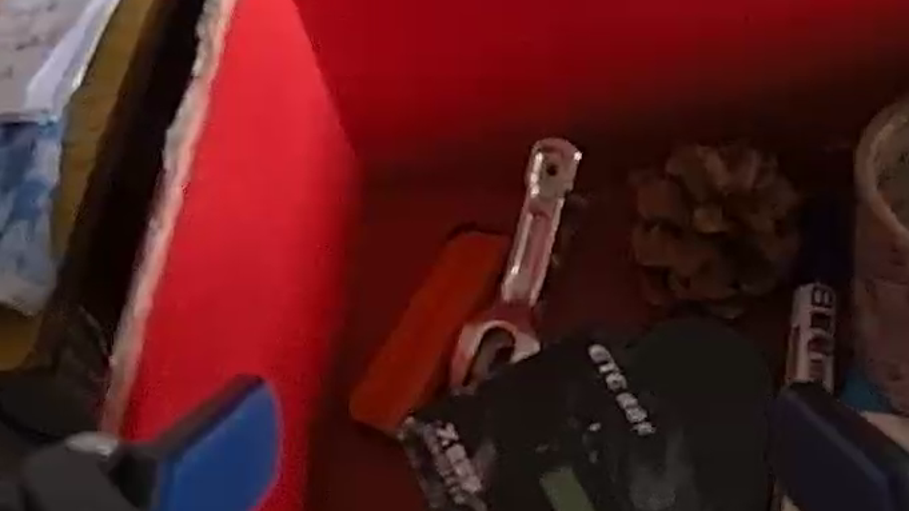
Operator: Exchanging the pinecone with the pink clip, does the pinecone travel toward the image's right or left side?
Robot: Left.
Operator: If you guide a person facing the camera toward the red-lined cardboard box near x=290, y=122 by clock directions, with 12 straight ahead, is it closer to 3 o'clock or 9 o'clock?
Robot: 3 o'clock.
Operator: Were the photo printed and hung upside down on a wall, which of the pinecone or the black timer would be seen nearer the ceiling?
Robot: The black timer.
